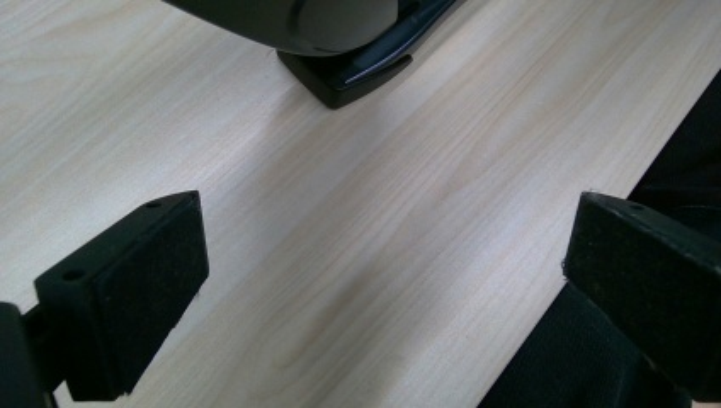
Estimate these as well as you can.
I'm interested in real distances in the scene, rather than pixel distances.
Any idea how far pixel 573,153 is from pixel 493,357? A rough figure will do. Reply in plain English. Around 0.11 metres, point to point.
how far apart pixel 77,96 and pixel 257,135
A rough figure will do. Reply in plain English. Best guess: 0.08 metres.
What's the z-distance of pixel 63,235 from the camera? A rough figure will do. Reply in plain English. Roughly 0.15 metres from the viewpoint.
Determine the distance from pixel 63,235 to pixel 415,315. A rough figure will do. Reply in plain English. About 0.15 metres, straight-line.
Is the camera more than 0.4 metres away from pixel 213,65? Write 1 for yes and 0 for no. 0
